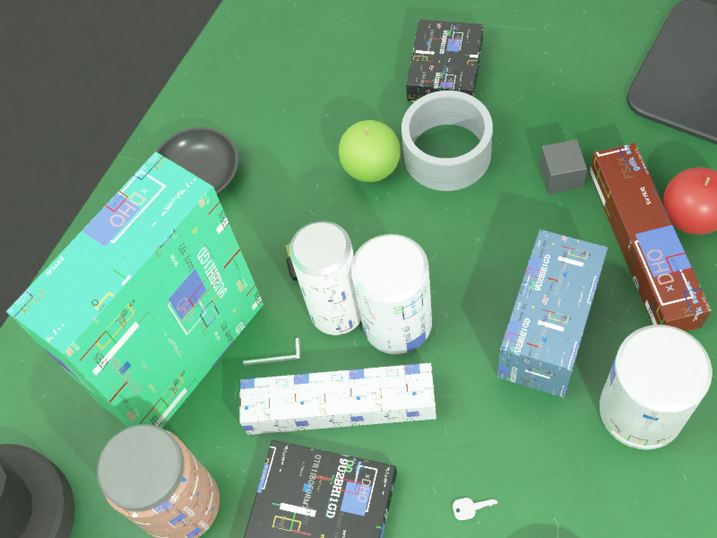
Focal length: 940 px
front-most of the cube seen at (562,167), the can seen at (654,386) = can
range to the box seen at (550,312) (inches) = 32.3
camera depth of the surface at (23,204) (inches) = 72.4
